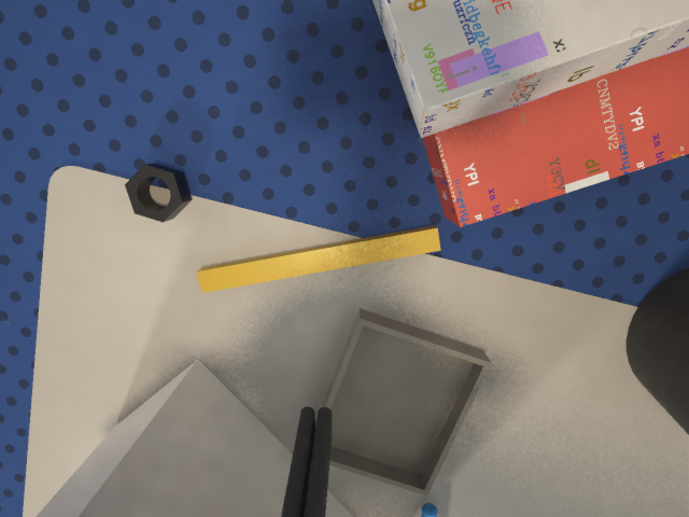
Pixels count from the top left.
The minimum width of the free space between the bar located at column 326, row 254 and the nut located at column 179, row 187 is 0.9 inches.
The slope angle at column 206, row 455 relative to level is 90°.
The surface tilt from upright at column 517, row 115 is 90°.
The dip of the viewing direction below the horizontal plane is 76°.
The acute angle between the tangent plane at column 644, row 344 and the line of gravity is 7°.
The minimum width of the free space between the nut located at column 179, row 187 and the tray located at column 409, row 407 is 3.2 inches.
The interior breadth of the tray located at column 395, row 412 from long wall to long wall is 2.0 inches.
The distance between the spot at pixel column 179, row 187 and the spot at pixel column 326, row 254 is 2.4 inches.
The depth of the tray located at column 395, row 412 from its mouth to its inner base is 0.4 inches.
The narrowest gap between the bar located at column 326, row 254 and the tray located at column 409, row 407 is 0.8 inches.
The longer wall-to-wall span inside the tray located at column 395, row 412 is 2.5 inches.
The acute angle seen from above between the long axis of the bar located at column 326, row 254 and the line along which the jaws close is 11°.
